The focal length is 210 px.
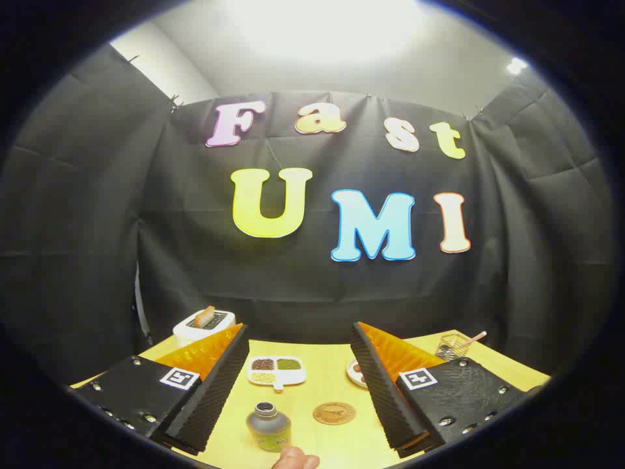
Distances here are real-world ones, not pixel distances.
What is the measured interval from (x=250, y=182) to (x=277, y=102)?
54.5cm

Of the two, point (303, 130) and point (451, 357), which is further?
point (303, 130)

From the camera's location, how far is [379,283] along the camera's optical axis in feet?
2.522

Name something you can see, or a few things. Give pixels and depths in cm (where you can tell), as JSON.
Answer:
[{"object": "white toaster", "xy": [203, 324], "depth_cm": 44.9}, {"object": "white divided dish", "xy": [276, 371], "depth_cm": 44.4}, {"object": "wire basket", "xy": [454, 344]}, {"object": "small grey bottle", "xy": [267, 426]}, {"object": "yellow table", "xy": [323, 384], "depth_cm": 39.7}, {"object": "round brown coaster", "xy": [333, 413]}]

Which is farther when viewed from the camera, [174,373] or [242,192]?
[242,192]

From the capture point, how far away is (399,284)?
77.4 cm

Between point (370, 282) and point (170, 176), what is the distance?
981 millimetres

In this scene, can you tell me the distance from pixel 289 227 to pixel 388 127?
0.761 meters

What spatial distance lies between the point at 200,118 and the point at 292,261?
36.43 inches

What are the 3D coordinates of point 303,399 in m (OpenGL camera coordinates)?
(-0.014, -0.415, -0.332)

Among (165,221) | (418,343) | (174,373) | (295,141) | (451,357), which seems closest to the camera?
(174,373)

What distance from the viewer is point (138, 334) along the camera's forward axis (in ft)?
2.060

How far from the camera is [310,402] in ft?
1.060

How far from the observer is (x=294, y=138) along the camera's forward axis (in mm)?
846

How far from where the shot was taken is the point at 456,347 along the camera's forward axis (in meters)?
0.454

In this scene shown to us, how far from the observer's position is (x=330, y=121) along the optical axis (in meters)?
0.879

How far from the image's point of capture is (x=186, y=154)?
78.4 cm

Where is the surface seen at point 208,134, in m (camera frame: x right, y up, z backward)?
(-0.478, 0.543, -0.809)
